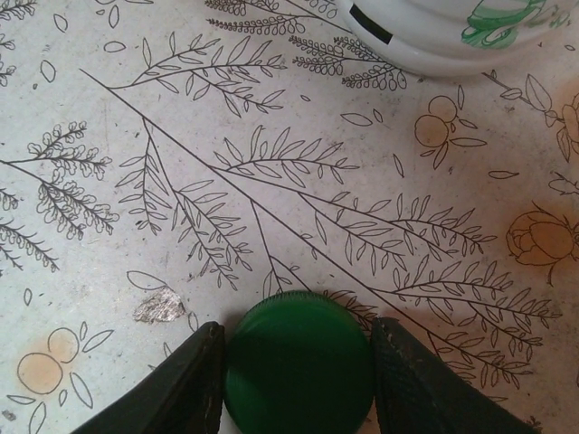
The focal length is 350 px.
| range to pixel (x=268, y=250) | 3.9 inches |
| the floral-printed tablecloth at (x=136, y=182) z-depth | 4.0 inches |
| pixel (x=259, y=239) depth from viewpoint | 3.9 inches |
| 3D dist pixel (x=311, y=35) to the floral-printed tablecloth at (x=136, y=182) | 2.6 inches |
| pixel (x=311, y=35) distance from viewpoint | 4.1 inches |
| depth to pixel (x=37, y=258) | 3.9 inches |
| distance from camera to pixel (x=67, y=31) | 4.1 inches |
